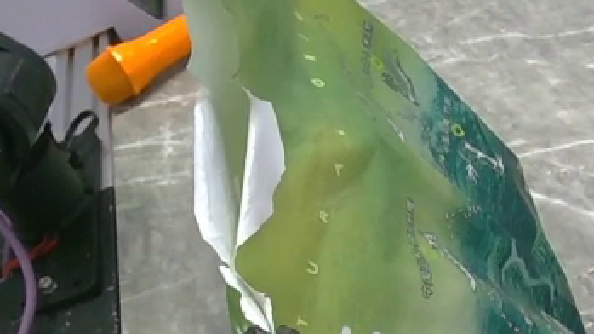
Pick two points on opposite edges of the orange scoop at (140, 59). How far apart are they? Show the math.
True size: about 4.2 cm
Opposite edges: (131, 40), (153, 83)
Size in pixels = sqrt((153 - 131)^2 + (83 - 40)^2) = 48 px
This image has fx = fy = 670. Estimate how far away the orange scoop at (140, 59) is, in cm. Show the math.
Distance = focal length * true size / size in pixels = 670 * 4.2 / 48 = 58.6 cm
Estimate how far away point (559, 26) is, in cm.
51.0
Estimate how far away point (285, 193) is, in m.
0.154
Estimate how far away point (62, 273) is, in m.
0.488
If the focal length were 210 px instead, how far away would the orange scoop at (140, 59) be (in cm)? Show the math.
Distance = focal length * true size / size in pixels = 210 * 4.2 / 48 = 18.4 cm
